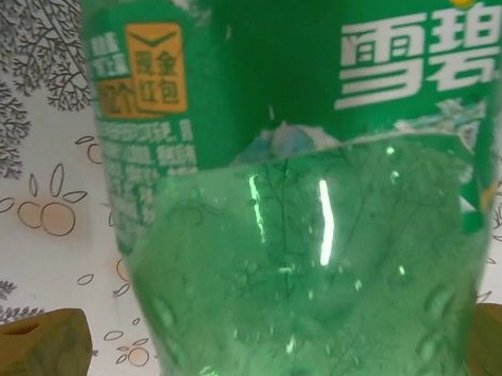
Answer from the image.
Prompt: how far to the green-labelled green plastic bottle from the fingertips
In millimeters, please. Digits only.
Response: 37

